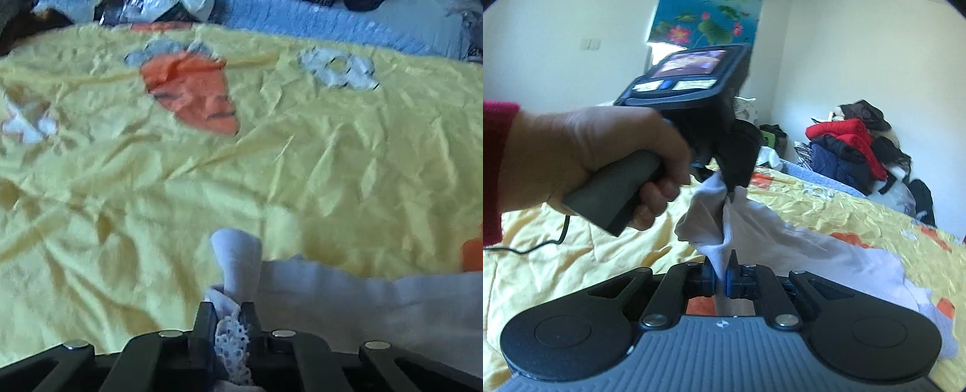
| the small white garment at [450, 316] distance from viewpoint (mm) | 227 |
| the yellow carrot-print bedsheet at [116, 184] observed depth (mm) | 277 |
| the yellow carrot-print bedsheet at [116, 184]–the small white garment at [450, 316] distance (mm) | 227 |
